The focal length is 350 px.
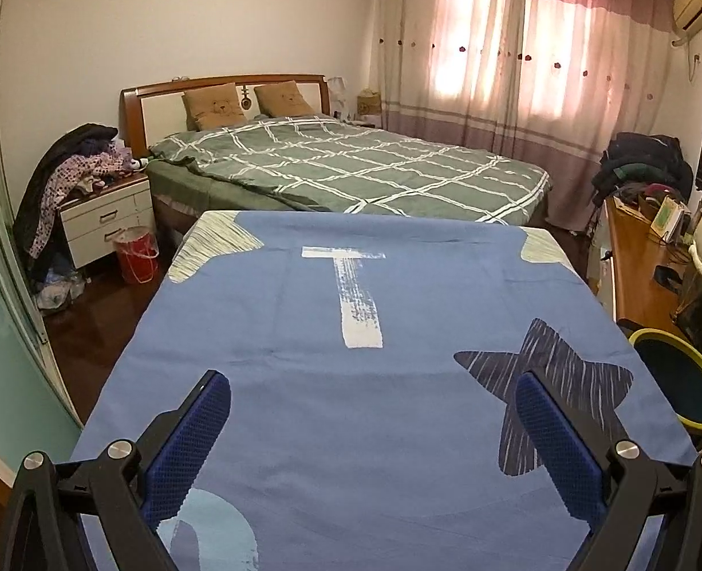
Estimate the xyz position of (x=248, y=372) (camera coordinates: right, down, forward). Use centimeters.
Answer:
(-9.5, 8.0, 30.9)

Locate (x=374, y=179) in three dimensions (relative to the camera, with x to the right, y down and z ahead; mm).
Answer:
(99, -463, 1489)

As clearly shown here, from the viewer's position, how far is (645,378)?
30.1cm

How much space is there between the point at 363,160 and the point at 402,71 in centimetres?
203.9

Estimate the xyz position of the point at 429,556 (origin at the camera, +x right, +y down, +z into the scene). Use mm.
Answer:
(49, 178, 176)

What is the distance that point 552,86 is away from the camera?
231.9cm

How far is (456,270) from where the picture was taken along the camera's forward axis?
1.567ft

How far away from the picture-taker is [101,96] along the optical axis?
1569 millimetres

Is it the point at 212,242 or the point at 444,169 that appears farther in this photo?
the point at 444,169

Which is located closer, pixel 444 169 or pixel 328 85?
pixel 444 169

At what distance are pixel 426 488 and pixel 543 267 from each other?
41.0 cm

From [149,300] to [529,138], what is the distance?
3134 mm

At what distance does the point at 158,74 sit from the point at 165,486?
2614 millimetres

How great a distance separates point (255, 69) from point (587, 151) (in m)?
2.840

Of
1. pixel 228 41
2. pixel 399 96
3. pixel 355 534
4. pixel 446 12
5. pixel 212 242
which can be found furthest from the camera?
pixel 399 96

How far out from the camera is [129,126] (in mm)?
1753

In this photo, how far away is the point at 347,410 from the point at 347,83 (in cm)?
367.6

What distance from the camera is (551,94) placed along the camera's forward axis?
2.354 metres

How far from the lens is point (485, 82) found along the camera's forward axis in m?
2.657

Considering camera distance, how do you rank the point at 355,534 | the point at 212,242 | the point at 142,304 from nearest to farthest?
the point at 355,534, the point at 212,242, the point at 142,304

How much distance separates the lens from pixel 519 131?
2674 mm

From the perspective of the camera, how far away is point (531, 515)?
194mm

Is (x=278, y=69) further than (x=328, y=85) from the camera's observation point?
No
